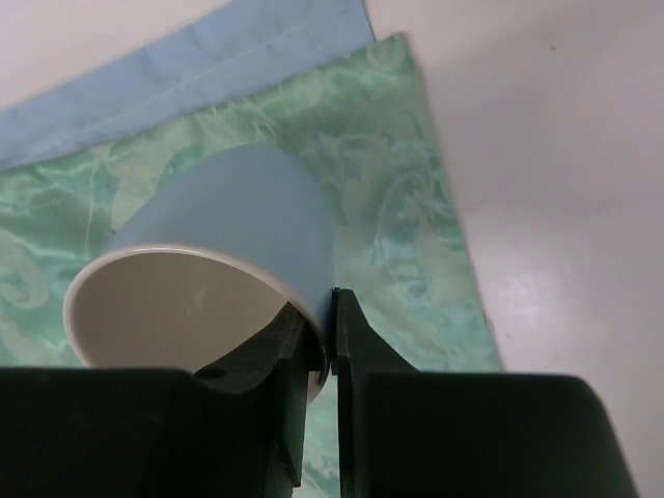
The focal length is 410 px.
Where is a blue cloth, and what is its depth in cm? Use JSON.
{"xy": [197, 78], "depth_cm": 24.0}
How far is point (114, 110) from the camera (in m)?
0.25
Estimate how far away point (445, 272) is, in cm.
26.3
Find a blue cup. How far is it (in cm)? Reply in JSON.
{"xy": [239, 218], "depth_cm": 11.9}
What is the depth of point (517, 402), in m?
0.03
